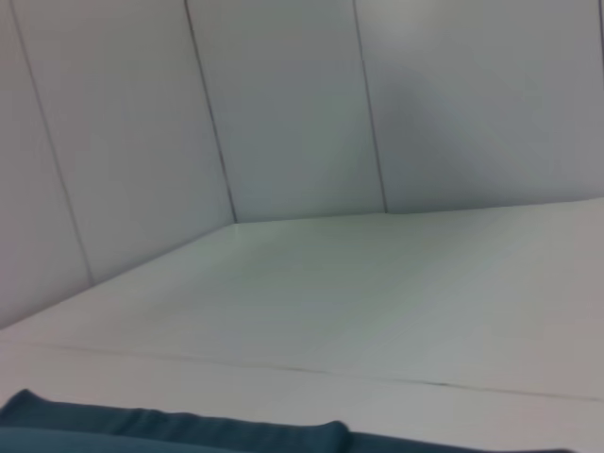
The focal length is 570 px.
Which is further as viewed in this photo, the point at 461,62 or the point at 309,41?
the point at 309,41

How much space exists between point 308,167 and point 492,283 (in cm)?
59.8

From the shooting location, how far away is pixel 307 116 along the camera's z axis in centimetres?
115.2

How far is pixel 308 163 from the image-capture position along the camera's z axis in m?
1.19

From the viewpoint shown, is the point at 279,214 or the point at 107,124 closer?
the point at 107,124

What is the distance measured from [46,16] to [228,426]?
825 mm

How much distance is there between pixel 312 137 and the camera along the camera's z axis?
3.805 feet

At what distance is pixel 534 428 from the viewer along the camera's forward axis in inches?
15.39

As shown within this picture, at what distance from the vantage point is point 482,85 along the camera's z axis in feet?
3.14

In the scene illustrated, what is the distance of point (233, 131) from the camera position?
4.138 feet

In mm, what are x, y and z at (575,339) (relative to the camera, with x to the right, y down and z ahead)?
(231, 95, 499)

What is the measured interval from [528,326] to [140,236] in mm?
803

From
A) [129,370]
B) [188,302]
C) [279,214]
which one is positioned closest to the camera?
[129,370]

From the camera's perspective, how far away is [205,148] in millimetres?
1277

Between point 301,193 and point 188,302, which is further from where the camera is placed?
point 301,193

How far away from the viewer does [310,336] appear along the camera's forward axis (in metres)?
0.62

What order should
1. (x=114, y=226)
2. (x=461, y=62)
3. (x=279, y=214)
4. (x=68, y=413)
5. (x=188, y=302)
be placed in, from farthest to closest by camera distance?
(x=279, y=214), (x=114, y=226), (x=461, y=62), (x=188, y=302), (x=68, y=413)

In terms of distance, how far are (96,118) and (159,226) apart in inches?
9.56

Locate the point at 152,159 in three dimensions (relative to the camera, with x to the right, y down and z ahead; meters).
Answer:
(-0.313, -0.139, 1.159)

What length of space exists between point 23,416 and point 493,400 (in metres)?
0.44

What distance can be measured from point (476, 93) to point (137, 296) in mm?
648

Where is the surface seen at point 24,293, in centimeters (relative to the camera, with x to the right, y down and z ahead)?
(-46.2, 10.6, 94.2)

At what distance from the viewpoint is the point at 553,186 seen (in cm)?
94.8
